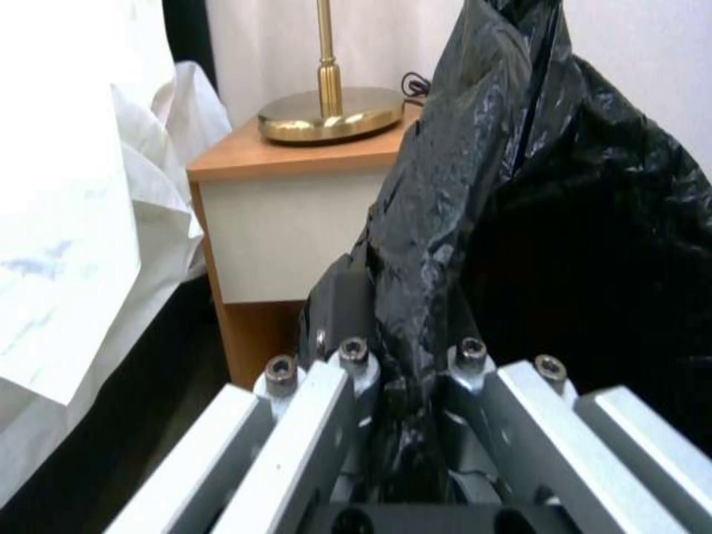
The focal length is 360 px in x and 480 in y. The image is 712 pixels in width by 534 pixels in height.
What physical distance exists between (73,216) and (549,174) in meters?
0.291

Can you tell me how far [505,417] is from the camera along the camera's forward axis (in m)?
0.084

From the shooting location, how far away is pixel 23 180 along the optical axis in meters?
0.224

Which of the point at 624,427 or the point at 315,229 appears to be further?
the point at 315,229

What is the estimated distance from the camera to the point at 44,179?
231mm

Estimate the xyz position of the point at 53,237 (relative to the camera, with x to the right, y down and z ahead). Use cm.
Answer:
(-19.8, -1.4, 23.6)

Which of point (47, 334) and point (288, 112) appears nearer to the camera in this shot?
point (47, 334)

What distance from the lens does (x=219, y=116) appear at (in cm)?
75.7

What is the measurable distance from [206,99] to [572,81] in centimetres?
73.1

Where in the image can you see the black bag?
[437, 222]

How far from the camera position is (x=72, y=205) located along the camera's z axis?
0.793 ft

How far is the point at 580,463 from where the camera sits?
65mm

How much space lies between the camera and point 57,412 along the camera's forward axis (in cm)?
28.3

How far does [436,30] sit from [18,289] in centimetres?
74.9

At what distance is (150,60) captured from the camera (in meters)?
0.543

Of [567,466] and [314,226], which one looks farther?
[314,226]

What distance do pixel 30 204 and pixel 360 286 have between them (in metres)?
0.237

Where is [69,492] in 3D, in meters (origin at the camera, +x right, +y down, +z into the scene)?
(-0.334, 0.200, 0.420)
